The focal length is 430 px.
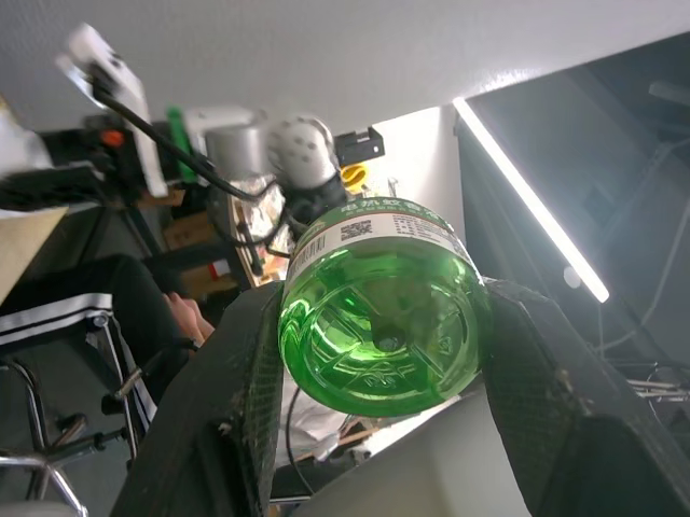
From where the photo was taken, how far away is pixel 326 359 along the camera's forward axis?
0.293 ft

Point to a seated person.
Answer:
(139, 311)

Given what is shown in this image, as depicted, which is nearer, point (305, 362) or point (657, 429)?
point (657, 429)

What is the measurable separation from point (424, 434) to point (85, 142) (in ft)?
0.951

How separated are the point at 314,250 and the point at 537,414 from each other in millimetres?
50

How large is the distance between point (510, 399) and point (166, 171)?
0.282 meters

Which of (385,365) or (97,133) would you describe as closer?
(385,365)

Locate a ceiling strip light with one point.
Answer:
[529,199]

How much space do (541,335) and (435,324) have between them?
0.074 ft

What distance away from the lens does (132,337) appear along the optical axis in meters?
0.944

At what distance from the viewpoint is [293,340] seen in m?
0.086

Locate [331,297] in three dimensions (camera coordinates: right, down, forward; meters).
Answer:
(-0.002, 0.008, 0.085)

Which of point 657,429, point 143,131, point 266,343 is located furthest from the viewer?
point 143,131

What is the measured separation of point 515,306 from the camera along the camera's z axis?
7.6 cm

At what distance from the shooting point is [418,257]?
0.266 feet

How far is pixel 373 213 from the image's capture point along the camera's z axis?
0.091 m

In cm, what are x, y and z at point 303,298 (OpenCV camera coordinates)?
(-0.8, 0.8, 8.5)

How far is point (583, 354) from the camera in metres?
0.064

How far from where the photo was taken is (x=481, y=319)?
0.275 ft
